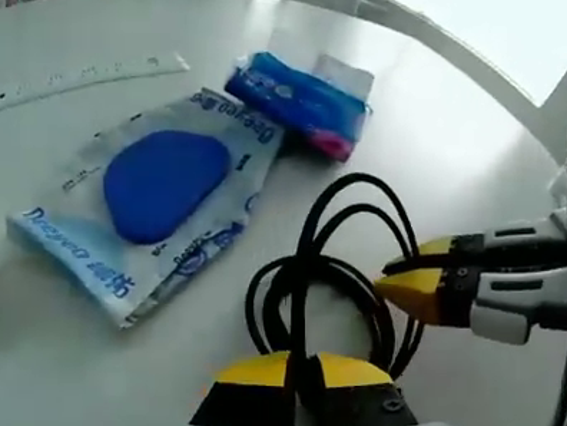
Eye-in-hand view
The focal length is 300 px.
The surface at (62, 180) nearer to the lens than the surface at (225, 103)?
Yep.
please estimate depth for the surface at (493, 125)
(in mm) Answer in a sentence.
The surface at (493, 125) appears at a camera distance of 607 mm.
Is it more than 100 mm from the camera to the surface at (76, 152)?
Yep.
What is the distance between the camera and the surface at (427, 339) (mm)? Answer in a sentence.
The range from the camera to the surface at (427, 339) is 194 mm.
